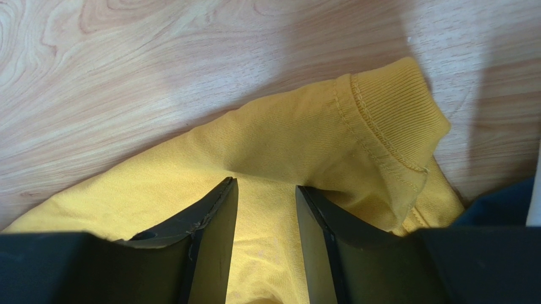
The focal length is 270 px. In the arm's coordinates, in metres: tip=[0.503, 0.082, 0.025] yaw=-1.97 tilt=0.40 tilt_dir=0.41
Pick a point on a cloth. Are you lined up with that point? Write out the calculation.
Cloth: pixel (340, 136)
Spot straight below the gripper: (265, 182)
Error right in the picture ≈ 0.036 m
Error up in the picture ≈ 0.041 m
Picture right, in the arm's axes = (cos(yaw), sin(yaw)) = (cos(-1.97), sin(-1.97)) = (-0.389, -0.921)
Picture up, in the arm's axes = (-sin(yaw), cos(yaw)) = (0.921, -0.389)
Move = error right * picture right + error up * picture up = 0.036 * (-0.389, -0.921) + 0.041 * (0.921, -0.389) = (0.024, -0.049) m
Goal = tip + move = (0.503, 0.082) + (0.024, -0.049) = (0.527, 0.033) m
Distance to move = sqrt(0.024^2 + (-0.049)^2) = 0.055 m
Lined up (within 0.02 m)? 0.055 >= 0.02, so no
